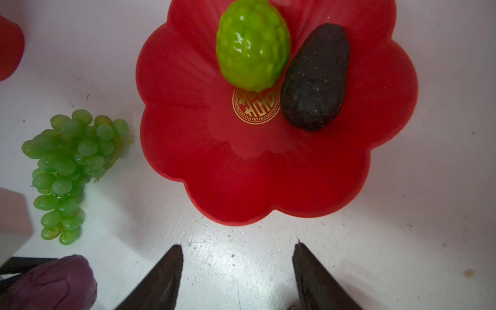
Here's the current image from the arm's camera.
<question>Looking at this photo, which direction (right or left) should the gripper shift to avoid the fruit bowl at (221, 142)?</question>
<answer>right</answer>
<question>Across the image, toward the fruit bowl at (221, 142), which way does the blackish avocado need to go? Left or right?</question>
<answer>left</answer>
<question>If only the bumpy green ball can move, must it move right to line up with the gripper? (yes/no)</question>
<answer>no</answer>
